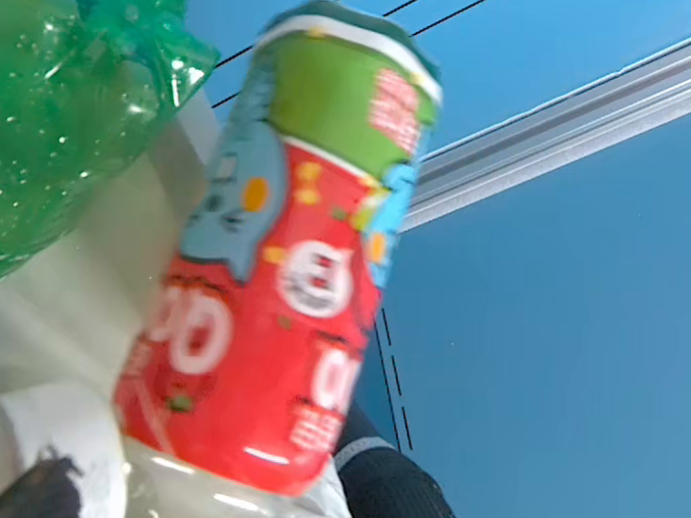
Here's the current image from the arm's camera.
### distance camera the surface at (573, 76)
Depth: 56.1 cm.

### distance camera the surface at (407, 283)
Depth: 68.6 cm.

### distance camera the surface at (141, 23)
Depth: 17.0 cm.

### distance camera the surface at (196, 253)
Depth: 16.0 cm.

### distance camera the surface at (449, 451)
Depth: 63.8 cm.

